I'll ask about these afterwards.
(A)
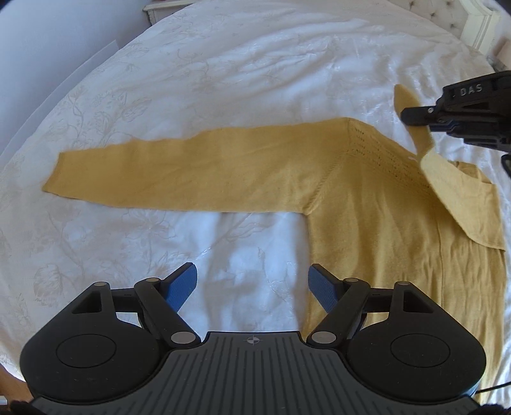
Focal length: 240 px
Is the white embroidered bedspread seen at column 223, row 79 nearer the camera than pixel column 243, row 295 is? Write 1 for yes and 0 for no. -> 0
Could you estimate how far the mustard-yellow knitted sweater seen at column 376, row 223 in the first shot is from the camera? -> Approximately 276 mm.
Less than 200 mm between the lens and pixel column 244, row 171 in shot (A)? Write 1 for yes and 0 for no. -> 0
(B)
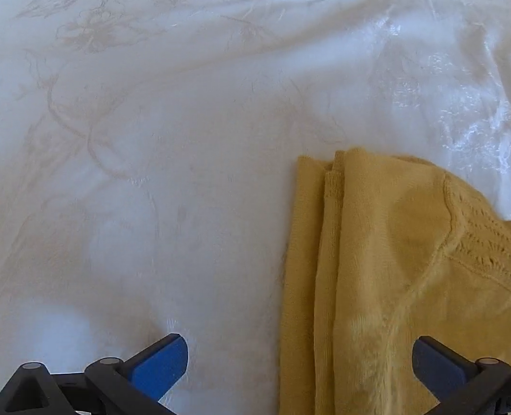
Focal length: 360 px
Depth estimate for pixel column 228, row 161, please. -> I'd estimate 213 mm.
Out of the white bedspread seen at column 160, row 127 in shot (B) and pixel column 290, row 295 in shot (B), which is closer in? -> Pixel column 290, row 295 in shot (B) sits closer.
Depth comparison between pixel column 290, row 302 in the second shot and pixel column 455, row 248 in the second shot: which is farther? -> pixel column 455, row 248 in the second shot
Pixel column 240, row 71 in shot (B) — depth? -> Approximately 253 mm.
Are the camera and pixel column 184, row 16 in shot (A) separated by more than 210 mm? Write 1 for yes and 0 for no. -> 1
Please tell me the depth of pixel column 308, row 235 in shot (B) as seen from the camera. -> It's about 200 mm away.
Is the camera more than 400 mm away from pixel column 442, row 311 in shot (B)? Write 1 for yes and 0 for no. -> 0
